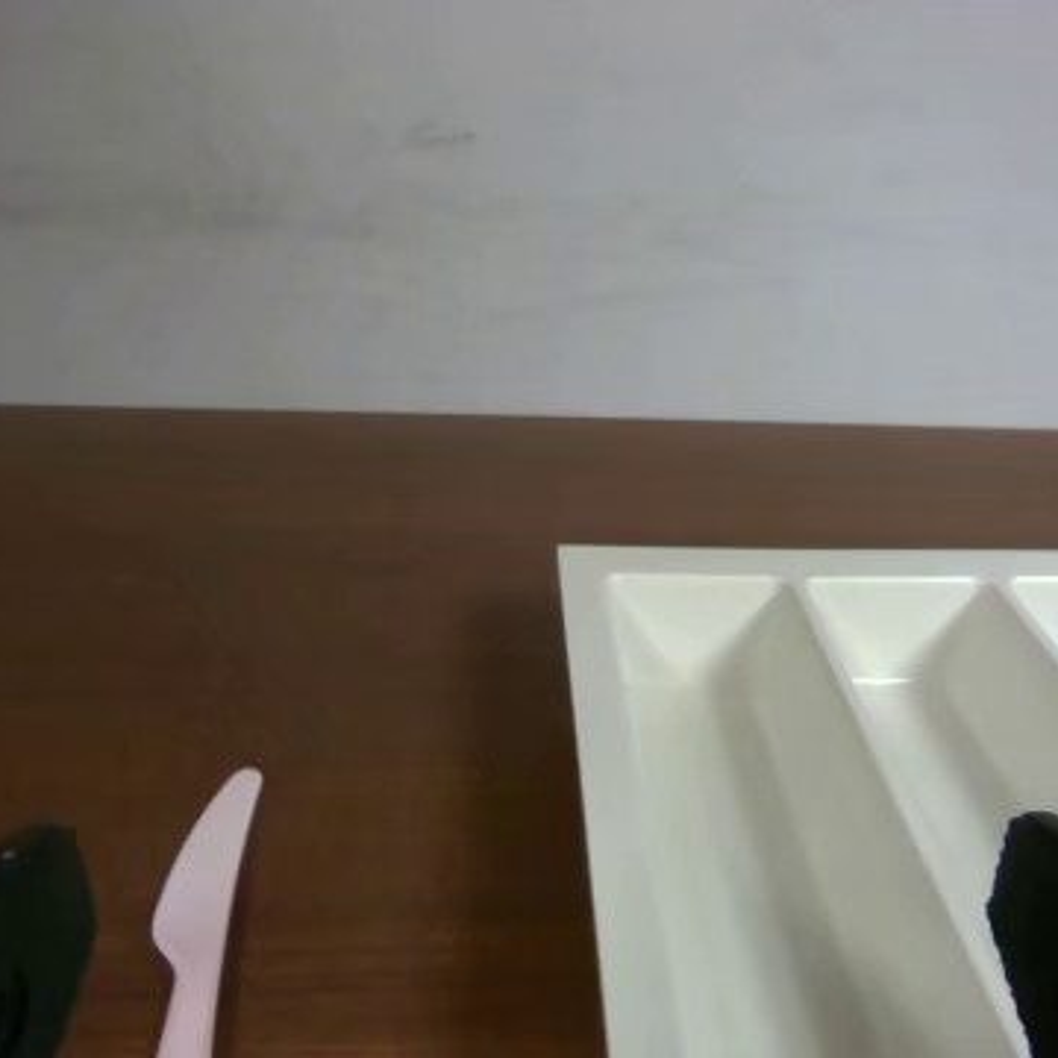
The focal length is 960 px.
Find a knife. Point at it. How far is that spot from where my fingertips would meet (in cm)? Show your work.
Where the fingertips would meet: at (541, 869), depth ≈ 9.5 cm
Knife: at (204, 877), depth ≈ 29.0 cm
Ahead = object depth − fingertip depth = 29.0 − 9.5 = 19.5 cm
Right of the fingertips ≈ -10.5 cm
Down from the fingertips ≈ 7.2 cm
Straight-line distance = √(ahead² + right² + down²) = √(19.5² + (-10.5)² + 7.2²) = 23.3 cm
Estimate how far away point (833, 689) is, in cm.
32.8
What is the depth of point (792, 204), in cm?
56.4
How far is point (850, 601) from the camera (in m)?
0.381
